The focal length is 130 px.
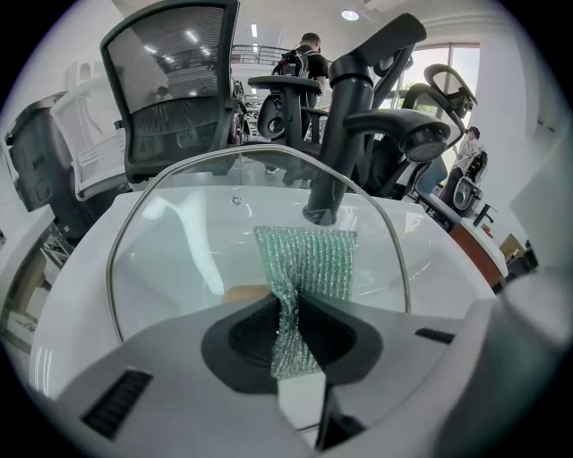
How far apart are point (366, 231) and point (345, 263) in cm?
9.0

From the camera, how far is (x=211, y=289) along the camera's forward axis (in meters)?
0.133

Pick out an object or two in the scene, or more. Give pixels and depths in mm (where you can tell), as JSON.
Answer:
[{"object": "scrubber", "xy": [306, 264], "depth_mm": 109}, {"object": "brown knob", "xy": [243, 292]}, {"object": "lid", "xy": [180, 245], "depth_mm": 116}]

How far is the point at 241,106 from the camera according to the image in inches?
15.66

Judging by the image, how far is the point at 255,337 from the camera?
7.2cm

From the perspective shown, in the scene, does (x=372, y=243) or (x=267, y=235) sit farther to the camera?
(x=372, y=243)

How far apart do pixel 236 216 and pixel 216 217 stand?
0.024 m

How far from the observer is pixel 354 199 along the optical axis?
22.0 centimetres

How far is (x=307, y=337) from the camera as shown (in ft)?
0.294

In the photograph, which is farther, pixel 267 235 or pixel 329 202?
pixel 329 202

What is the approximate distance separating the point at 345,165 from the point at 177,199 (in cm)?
21.5

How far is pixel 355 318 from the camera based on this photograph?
6.3 centimetres

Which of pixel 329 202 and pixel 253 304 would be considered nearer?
pixel 253 304

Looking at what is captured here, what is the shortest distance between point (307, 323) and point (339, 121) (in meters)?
0.173

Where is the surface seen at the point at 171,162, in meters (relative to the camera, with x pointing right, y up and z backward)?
(-0.413, 0.240, -0.369)

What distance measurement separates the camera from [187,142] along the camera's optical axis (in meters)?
0.366

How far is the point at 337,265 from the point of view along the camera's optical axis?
0.109 meters

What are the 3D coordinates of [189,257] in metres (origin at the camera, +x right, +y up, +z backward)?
(-0.096, -0.028, -0.116)
